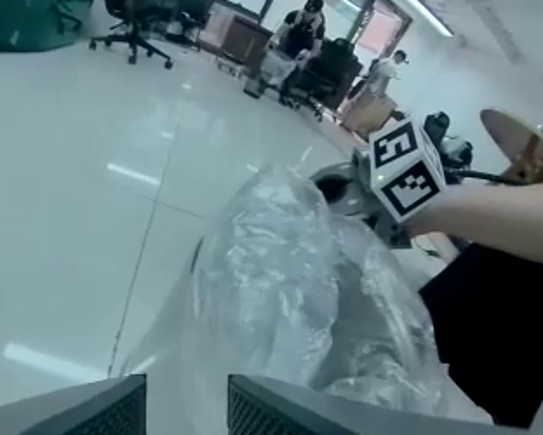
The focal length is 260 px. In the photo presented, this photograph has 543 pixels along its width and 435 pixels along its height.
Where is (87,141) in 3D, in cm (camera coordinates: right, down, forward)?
(-55.2, -26.0, 68.1)

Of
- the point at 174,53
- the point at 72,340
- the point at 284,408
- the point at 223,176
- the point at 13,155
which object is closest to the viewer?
the point at 284,408

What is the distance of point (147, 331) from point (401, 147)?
17.95 inches

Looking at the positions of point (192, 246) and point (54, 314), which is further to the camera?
point (192, 246)

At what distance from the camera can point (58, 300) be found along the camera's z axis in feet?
1.063

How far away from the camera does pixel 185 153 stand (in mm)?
944

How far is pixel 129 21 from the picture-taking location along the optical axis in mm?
1521

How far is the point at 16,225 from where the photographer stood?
0.358m

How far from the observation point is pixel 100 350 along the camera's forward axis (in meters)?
0.315

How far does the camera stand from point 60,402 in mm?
45

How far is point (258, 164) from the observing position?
125.1 centimetres

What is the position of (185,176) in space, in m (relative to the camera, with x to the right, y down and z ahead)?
(-0.273, -0.139, 0.826)

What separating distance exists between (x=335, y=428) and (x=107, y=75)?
66.82 inches

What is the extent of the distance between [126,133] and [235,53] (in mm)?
3271

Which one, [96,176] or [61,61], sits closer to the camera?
[96,176]

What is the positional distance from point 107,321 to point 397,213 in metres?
0.454

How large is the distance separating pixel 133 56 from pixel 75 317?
1963 mm

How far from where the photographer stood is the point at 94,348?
0.311 metres

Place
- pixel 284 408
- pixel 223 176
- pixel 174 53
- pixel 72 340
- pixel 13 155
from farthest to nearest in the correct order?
1. pixel 174 53
2. pixel 223 176
3. pixel 13 155
4. pixel 72 340
5. pixel 284 408

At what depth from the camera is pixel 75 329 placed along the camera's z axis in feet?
1.023

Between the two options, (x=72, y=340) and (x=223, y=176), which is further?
(x=223, y=176)

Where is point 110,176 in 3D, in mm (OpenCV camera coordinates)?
(-426, -125, 623)

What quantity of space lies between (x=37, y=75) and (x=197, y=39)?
3.726m
